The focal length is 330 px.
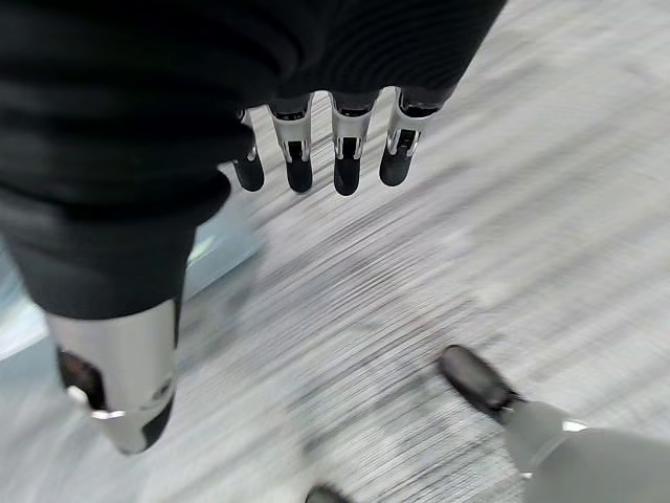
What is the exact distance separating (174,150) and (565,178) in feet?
2.295

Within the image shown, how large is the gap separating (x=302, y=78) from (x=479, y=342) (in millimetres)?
568

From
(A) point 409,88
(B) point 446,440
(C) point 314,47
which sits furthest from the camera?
(B) point 446,440

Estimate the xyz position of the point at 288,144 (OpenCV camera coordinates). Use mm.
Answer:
(-15, -59, 161)

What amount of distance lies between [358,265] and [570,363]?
364mm

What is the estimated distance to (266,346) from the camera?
604mm

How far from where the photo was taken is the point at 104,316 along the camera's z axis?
0.196ft

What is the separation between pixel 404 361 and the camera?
0.558 meters

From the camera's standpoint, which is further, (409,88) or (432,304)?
(432,304)

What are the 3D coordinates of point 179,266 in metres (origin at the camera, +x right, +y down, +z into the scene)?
(-0.028, 0.000, 0.067)

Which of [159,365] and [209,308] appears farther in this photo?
[209,308]

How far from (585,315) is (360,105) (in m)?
0.592

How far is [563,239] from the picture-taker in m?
0.555

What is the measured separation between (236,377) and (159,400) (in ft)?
1.856

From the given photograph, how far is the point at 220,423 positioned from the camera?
592 millimetres

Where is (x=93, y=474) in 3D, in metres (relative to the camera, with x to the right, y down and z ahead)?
(-0.424, 0.391, 0.621)

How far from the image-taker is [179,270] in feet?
0.222

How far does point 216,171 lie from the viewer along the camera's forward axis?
6.3cm

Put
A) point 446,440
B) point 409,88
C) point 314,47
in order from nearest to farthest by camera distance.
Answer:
point 314,47 < point 409,88 < point 446,440

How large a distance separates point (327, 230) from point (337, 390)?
289mm

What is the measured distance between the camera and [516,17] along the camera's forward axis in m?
0.657

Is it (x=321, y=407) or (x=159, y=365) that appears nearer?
(x=159, y=365)

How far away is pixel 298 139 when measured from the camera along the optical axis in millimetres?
158
